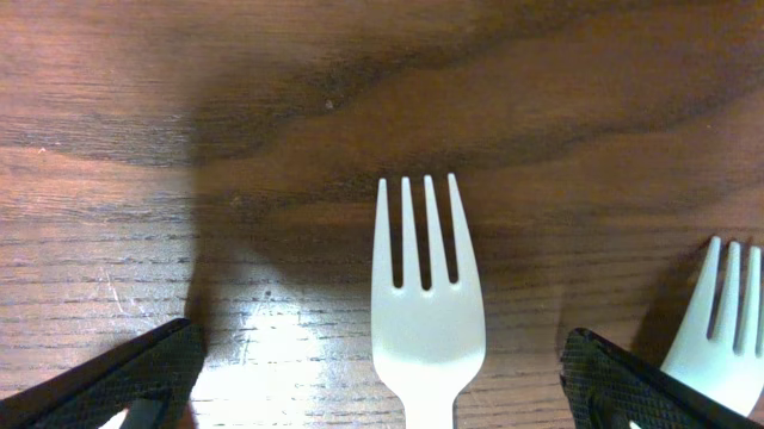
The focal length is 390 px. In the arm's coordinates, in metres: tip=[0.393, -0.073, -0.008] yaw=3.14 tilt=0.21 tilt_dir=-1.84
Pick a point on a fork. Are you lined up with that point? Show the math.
Fork: at (427, 322)
Going straight down, the gripper lands at: (377, 354)
Gap right in the picture ≈ 0.011 m
Gap up in the picture ≈ 0.010 m
Picture right, in the arm's axes = (cos(yaw), sin(yaw)) = (cos(3.14), sin(3.14)) = (-1.000, 0.002)
Picture up, in the arm's axes = (-sin(yaw), cos(yaw)) = (-0.002, -1.000)
Move = gap right * picture right + gap up * picture up = 0.011 * (-1.000, 0.002) + 0.010 * (-0.002, -1.000) = (-0.011, -0.010) m
New position = tip + move = (0.393, -0.073) + (-0.011, -0.010) = (0.382, -0.083) m
Distance to move = sqrt((-0.011)^2 + (-0.010)^2) = 0.015 m
Lined up (within 0.02 m)? 0.015 < 0.02, so yes
